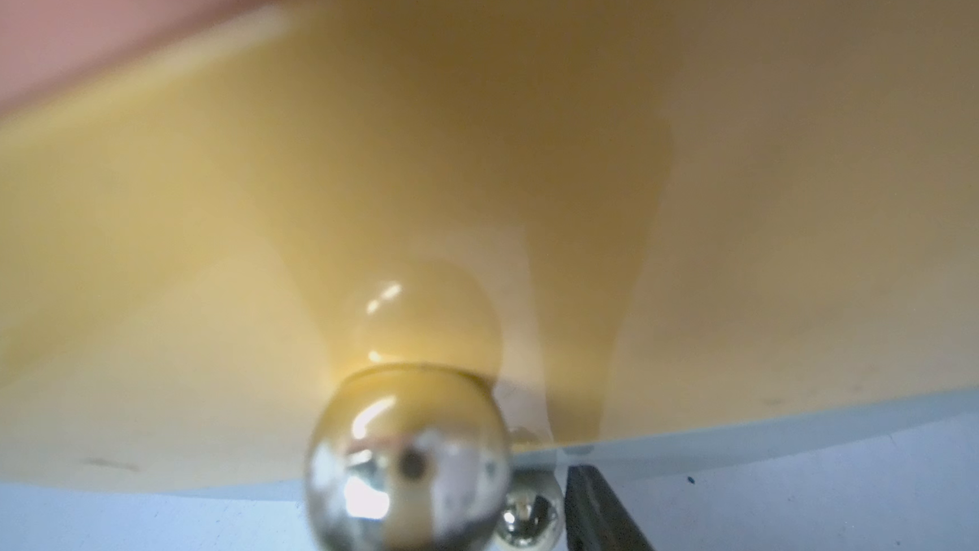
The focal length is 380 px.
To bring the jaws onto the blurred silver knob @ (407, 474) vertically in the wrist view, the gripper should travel 37 millimeters up.
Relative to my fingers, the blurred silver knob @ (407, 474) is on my left.
